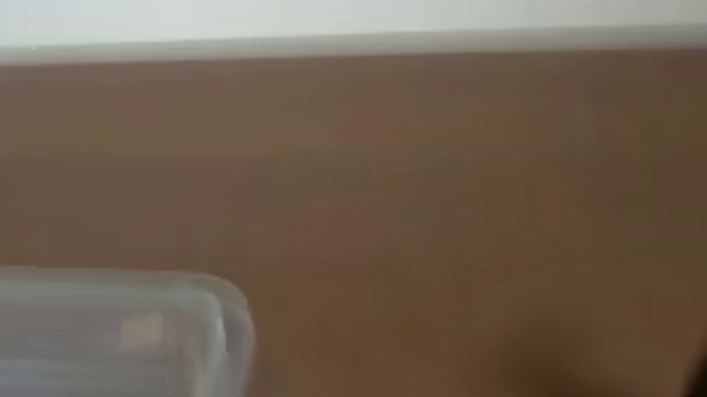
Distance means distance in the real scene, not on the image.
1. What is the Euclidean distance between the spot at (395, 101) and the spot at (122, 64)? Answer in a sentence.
The real-world distance between the spot at (395, 101) and the spot at (122, 64) is approximately 0.206 m.
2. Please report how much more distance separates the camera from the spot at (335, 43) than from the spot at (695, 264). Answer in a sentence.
How much farther the spot at (335, 43) is than the spot at (695, 264) from the camera: 0.230 m.
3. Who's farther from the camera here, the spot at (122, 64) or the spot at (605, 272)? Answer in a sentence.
Of the pair the spot at (122, 64) and the spot at (605, 272), the one farther out is the spot at (122, 64).
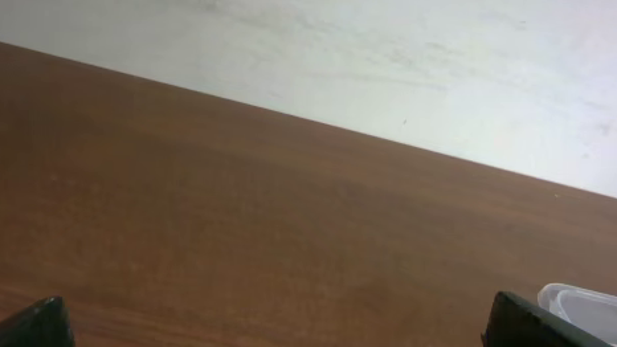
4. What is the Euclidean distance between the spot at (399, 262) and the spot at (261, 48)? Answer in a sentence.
The real-world distance between the spot at (399, 262) and the spot at (261, 48) is approximately 0.348 m.
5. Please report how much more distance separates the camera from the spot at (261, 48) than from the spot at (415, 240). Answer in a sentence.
How much farther the spot at (261, 48) is than the spot at (415, 240) from the camera: 0.144 m.
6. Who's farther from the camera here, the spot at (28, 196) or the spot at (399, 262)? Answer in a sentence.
Of the pair the spot at (28, 196) and the spot at (399, 262), the one farther out is the spot at (399, 262).
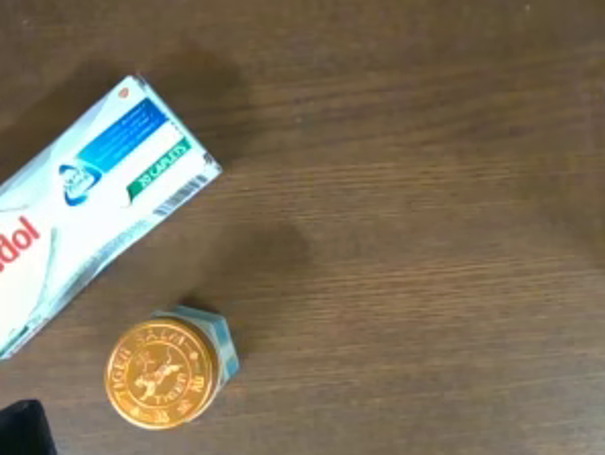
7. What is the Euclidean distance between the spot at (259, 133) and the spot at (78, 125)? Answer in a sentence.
The real-world distance between the spot at (259, 133) and the spot at (78, 125) is approximately 0.074 m.
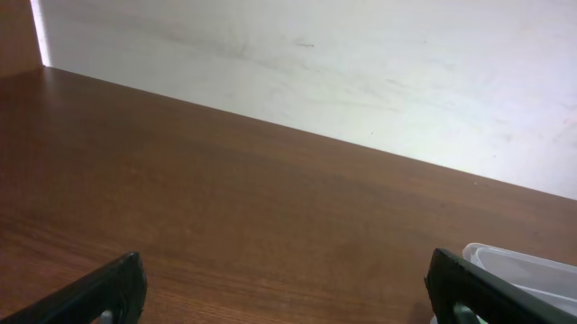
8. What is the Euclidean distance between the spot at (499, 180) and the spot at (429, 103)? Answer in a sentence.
The real-world distance between the spot at (499, 180) and the spot at (429, 103) is approximately 0.251 m.
